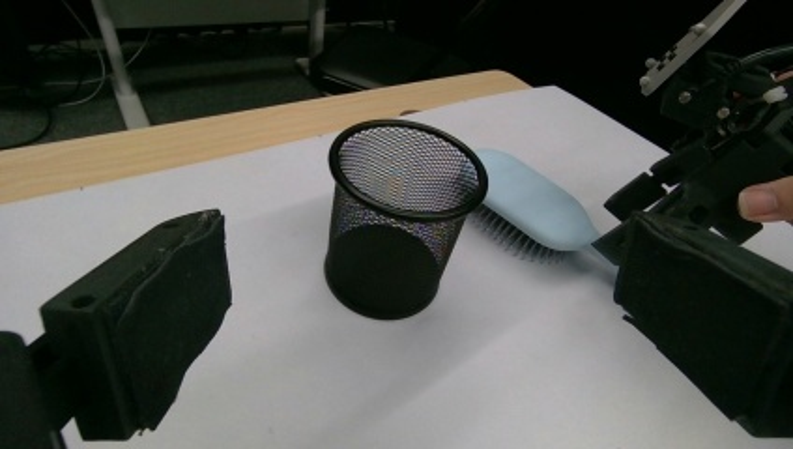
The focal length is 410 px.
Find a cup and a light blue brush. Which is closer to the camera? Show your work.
Cup: at (408, 173), depth ≈ 27.9 cm
Light blue brush: at (530, 214), depth ≈ 31.0 cm
Depths: 27.9 < 31.0
Closer: cup
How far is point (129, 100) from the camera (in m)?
1.379
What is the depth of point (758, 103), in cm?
21.7
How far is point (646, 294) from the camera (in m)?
0.083
